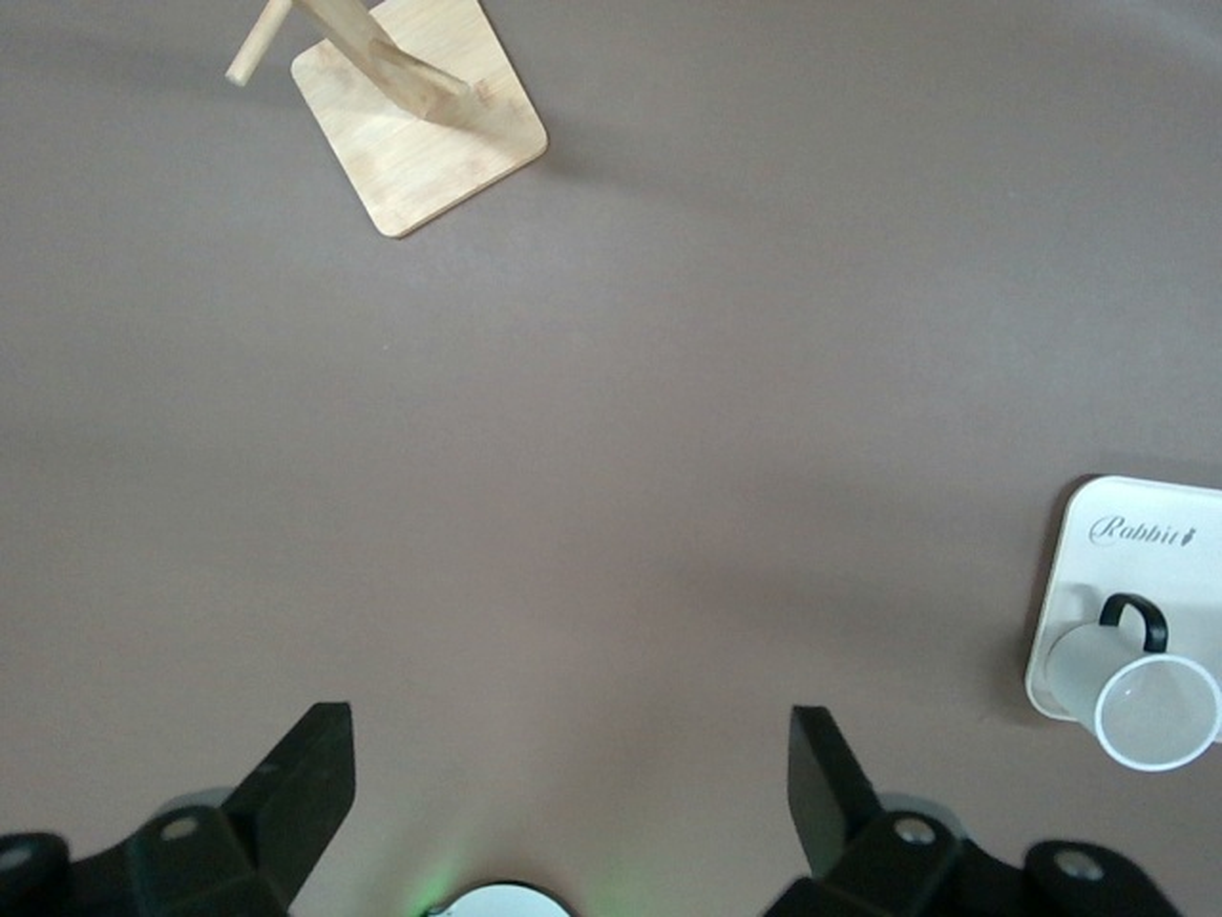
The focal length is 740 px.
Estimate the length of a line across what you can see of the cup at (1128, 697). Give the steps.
True span ≈ 8.7 cm
Endpoints: (1090, 730), (1179, 655)
Apparent span = √((1179 - 1090)² + (730 - 655)²) = 116 px
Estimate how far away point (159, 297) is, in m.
0.637
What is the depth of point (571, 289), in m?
0.622
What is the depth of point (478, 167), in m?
0.602
